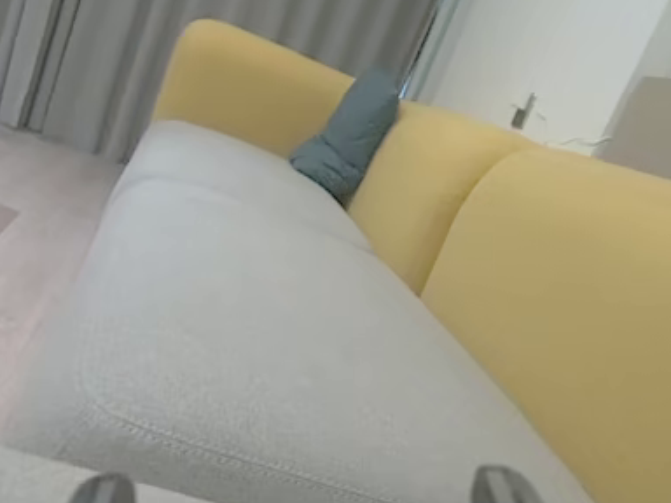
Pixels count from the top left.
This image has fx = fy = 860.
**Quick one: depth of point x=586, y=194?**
129.9 centimeters

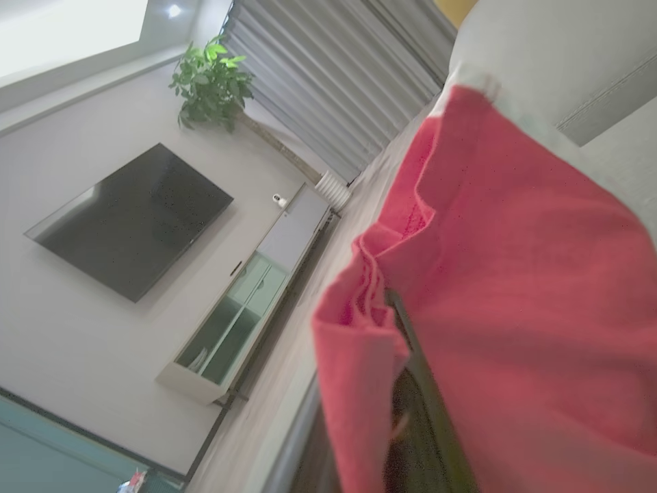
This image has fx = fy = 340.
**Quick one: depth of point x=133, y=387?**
206.1 centimeters

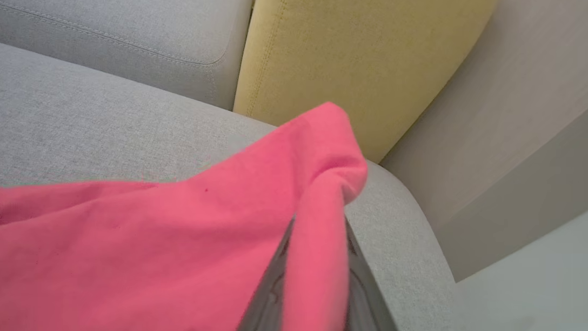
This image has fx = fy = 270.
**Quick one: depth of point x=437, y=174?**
41.5 centimeters

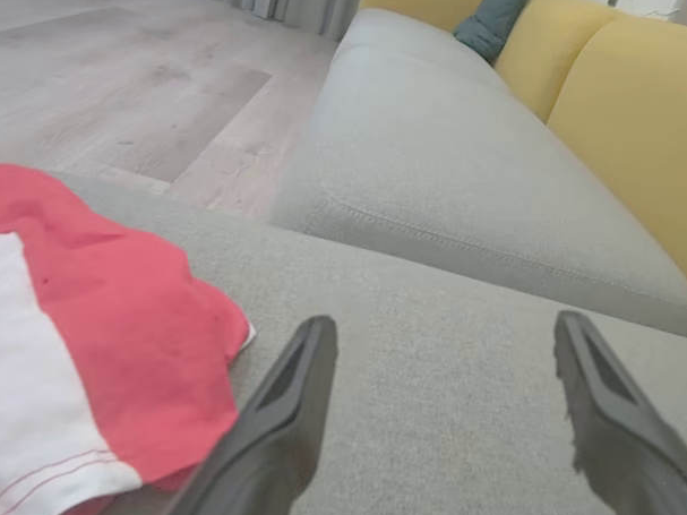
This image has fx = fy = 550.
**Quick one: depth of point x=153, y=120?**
156.8 centimeters

